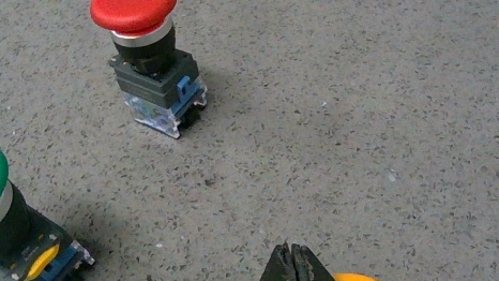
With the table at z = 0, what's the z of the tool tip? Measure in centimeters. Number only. 9.1
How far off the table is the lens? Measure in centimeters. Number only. 18.5
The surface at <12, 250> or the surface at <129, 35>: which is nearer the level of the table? surface at <12, 250>
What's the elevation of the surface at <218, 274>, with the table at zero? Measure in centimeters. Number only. 0.0
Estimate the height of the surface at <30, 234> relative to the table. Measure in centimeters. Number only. 4.1
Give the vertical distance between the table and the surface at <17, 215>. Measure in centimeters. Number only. 5.4
